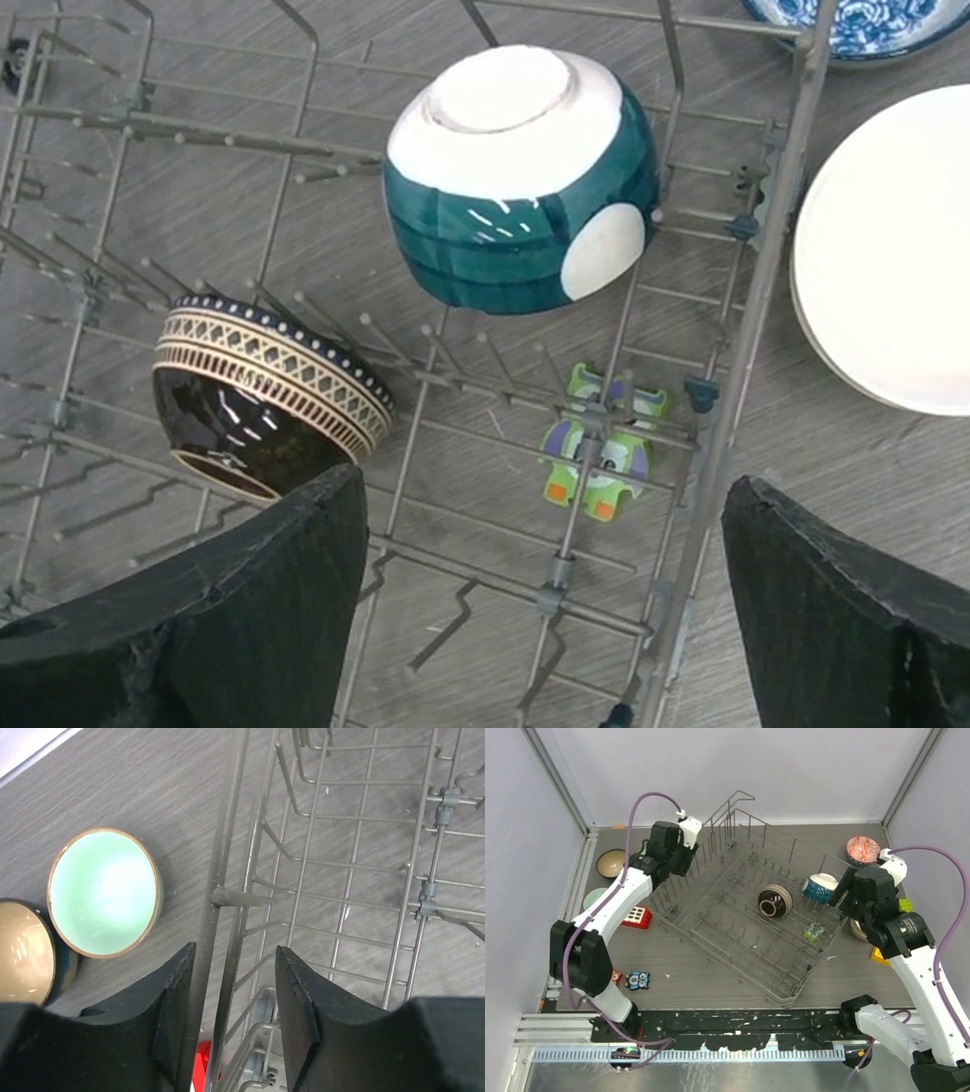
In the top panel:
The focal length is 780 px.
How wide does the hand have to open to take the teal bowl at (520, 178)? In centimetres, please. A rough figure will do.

10

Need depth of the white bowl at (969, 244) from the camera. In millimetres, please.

273

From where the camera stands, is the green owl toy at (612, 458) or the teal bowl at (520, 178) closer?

teal bowl

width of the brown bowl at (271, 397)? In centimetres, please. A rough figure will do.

10

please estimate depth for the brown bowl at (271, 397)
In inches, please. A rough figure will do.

12

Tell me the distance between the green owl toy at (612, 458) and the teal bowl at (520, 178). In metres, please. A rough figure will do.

0.16

